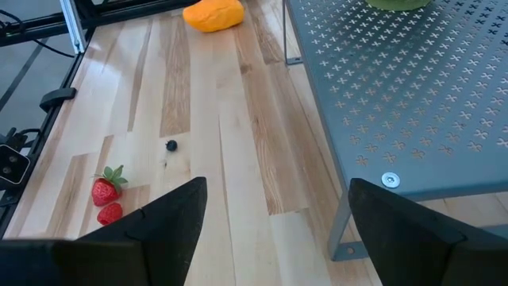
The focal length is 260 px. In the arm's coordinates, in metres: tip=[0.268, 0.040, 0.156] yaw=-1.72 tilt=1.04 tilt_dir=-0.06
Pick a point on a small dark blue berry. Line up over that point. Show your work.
Small dark blue berry: pixel (171, 145)
Spot straight below the gripper: (293, 278)
Error right in the image ≈ -0.150 m
Error up in the image ≈ 0.166 m
Image right, in the arm's axes = (cos(yaw), sin(yaw)) = (cos(-1.72), sin(-1.72)) = (-0.149, -0.989)
Image up, in the arm's axes = (-sin(yaw), cos(yaw)) = (0.989, -0.149)
Move = error right × image right + error up × image up = -0.150 × (-0.149, -0.989) + 0.166 × (0.989, -0.149) = (0.187, 0.124) m
Goal = tip + move = (0.268, 0.040) + (0.187, 0.124) = (0.455, 0.164) m
Length of the move = √(0.187² + 0.124²) = 0.224 m
Lined up to begin with (within 0.02 m)? 0.224 ≥ 0.02, so no
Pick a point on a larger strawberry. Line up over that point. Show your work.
Larger strawberry: pixel (106, 189)
Spot straight below the gripper: (293, 278)
Error right in the image ≈ -0.208 m
Error up in the image ≈ 0.094 m
Image right, in the arm's axes = (cos(yaw), sin(yaw)) = (cos(-1.72), sin(-1.72)) = (-0.149, -0.989)
Image up, in the arm's axes = (-sin(yaw), cos(yaw)) = (0.989, -0.149)
Move = error right × image right + error up × image up = -0.208 × (-0.149, -0.989) + 0.094 × (0.989, -0.149) = (0.124, 0.192) m
Goal = tip + move = (0.268, 0.040) + (0.124, 0.192) = (0.392, 0.232) m
Length of the move = √(0.124² + 0.192²) = 0.229 m
Lined up to begin with (within 0.02 m)? 0.229 ≥ 0.02, so no
